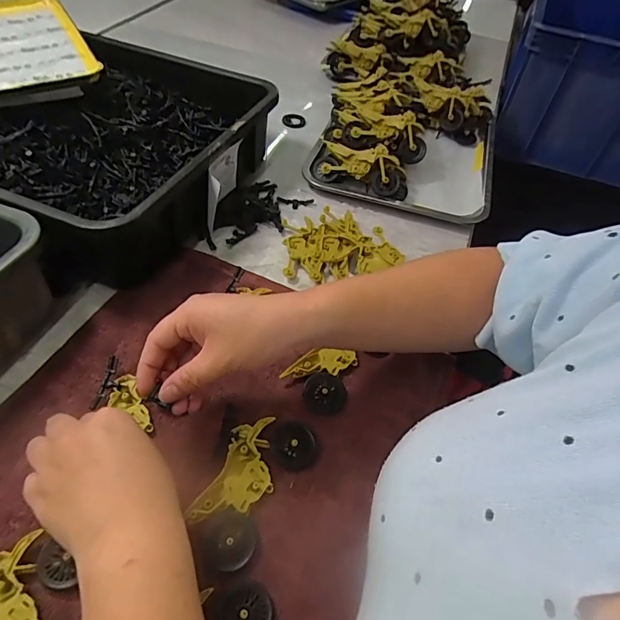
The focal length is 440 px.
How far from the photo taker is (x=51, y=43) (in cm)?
60.3

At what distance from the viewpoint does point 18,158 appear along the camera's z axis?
1.708 ft

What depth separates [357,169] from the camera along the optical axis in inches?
23.43

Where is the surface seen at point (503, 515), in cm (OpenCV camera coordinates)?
(8.9, 9.5, 20.2)

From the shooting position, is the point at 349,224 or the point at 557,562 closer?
the point at 557,562

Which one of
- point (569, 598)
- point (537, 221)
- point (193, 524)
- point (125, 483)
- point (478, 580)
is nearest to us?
point (569, 598)

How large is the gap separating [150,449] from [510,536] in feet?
0.67

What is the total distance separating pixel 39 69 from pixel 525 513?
702 mm

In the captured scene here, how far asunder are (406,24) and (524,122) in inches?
11.50

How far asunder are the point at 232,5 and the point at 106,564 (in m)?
1.23

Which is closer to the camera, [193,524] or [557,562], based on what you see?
[557,562]

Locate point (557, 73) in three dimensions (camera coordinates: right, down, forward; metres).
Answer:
(0.437, -0.418, 0.773)

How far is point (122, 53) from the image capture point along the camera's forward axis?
639 millimetres

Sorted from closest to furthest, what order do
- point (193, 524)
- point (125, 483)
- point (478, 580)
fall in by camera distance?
point (478, 580), point (125, 483), point (193, 524)

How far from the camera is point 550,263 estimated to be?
12.29 inches

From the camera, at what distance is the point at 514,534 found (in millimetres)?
193

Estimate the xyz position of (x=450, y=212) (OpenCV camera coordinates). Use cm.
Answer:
(19.6, -13.7, 61.1)

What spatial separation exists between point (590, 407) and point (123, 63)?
71.7cm

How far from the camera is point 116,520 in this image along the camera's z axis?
232 mm

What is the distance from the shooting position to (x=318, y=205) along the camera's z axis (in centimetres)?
59.9

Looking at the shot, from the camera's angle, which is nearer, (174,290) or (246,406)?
(246,406)

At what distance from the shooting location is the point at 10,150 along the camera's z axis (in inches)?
20.52

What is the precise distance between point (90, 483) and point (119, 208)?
370 mm
